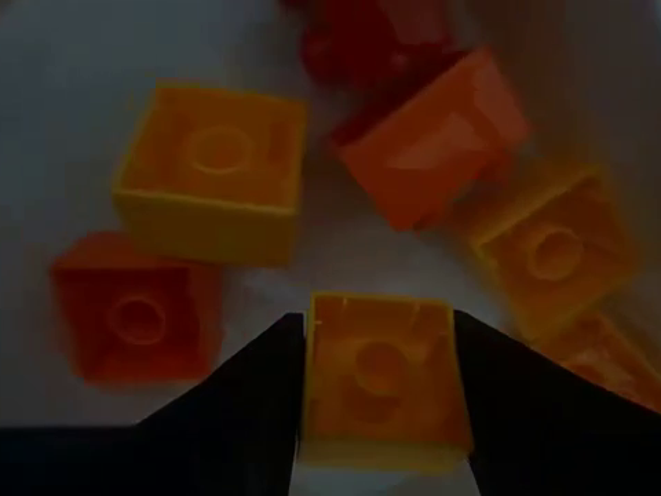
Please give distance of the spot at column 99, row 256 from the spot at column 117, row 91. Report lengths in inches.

It's about 1.7 inches.

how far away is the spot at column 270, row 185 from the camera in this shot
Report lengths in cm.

I'd estimate 8.5 centimetres.

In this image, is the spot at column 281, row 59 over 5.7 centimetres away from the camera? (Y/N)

Y

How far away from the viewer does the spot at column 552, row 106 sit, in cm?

About 12.2 centimetres.

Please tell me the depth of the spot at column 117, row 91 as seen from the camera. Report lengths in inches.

4.4 inches.

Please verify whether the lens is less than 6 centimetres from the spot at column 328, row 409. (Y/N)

N

